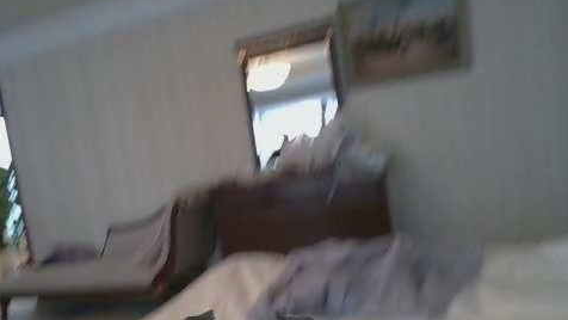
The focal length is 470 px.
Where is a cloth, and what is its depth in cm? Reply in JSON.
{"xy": [390, 275], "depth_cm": 102.6}
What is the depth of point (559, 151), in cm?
291.0
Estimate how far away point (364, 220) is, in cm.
290.6
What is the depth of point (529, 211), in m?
3.014
